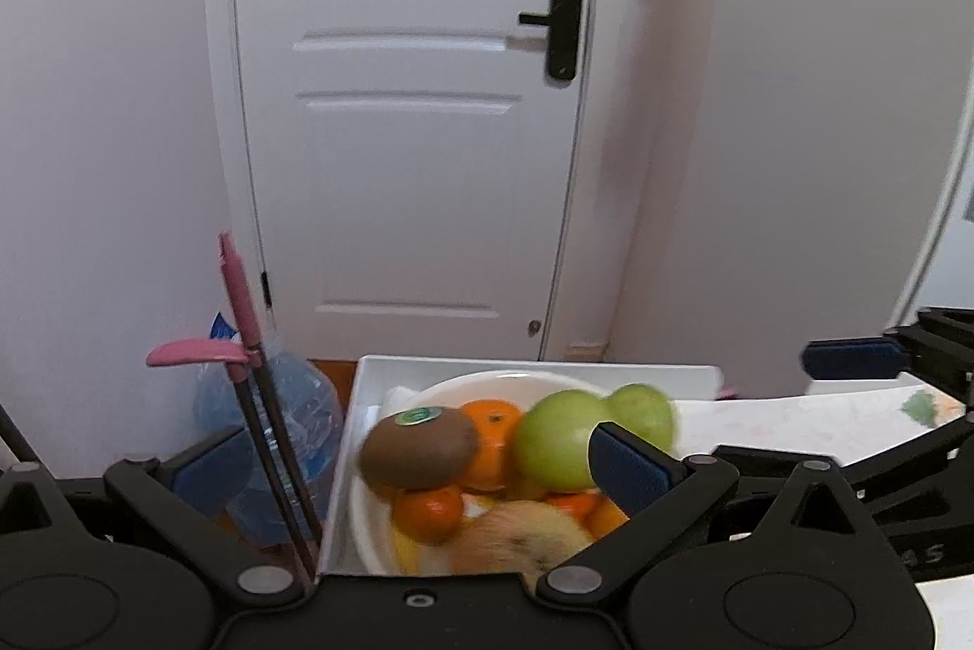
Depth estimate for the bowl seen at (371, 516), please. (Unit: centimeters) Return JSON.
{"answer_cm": 25.0}
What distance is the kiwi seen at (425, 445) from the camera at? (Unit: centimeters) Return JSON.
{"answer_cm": 24.8}
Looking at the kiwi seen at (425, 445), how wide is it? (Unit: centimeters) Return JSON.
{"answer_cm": 4.1}
